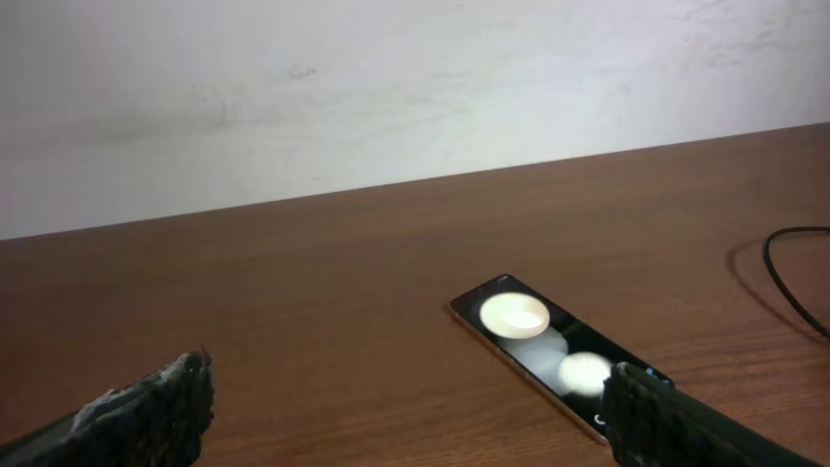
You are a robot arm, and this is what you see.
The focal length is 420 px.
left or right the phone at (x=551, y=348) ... right
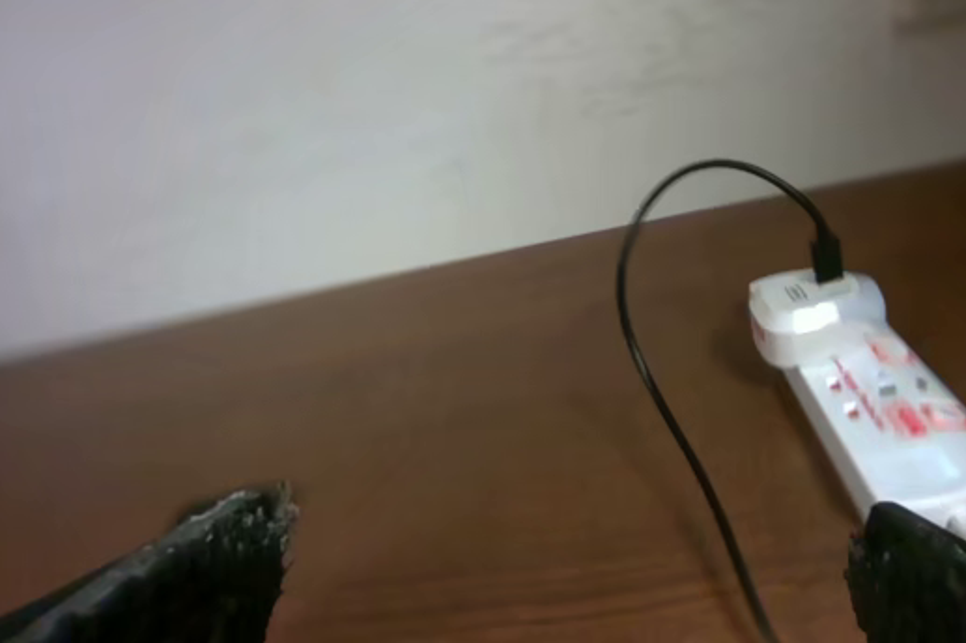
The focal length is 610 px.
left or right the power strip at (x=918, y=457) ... right
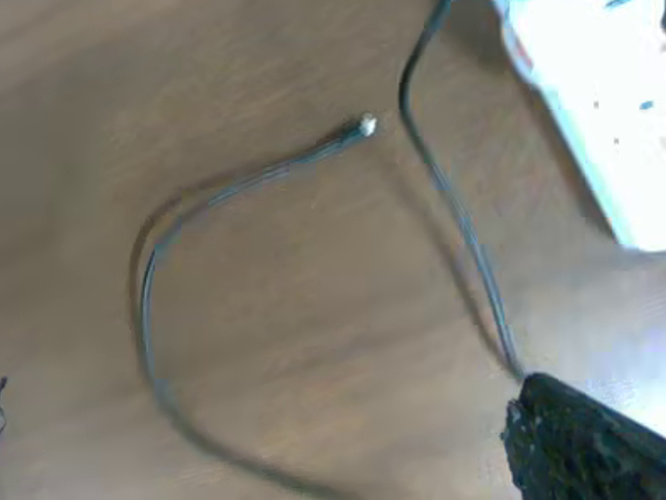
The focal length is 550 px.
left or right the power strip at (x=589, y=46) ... right
